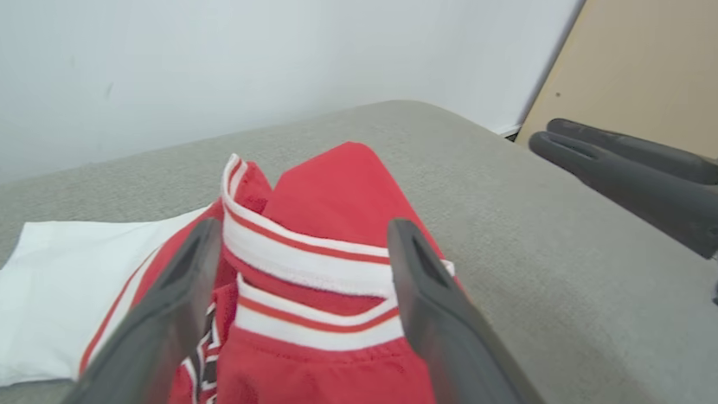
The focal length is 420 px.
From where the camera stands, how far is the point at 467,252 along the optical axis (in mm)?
375

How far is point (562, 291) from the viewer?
14.24 inches

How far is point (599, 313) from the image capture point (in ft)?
1.139

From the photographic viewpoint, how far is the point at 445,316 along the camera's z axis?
7.7 centimetres

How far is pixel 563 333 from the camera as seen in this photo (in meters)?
0.318

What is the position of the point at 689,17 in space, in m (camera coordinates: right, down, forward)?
(0.628, -0.353, 0.874)

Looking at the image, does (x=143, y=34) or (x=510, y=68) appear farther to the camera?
(x=510, y=68)

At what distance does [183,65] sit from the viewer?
0.472 m

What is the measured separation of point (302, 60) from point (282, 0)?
0.296ft

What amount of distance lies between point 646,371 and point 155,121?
51.5cm

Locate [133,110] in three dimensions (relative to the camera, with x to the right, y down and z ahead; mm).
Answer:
(-255, -106, 449)

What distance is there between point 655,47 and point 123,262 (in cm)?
107.1

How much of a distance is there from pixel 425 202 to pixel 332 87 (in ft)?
1.071

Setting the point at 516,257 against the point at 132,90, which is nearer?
the point at 516,257

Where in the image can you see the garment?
(344,190)

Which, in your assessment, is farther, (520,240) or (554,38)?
(554,38)

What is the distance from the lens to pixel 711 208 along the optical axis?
18.8 centimetres

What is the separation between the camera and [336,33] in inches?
24.84

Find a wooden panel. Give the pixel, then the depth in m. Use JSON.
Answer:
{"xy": [716, 17], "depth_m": 0.842}
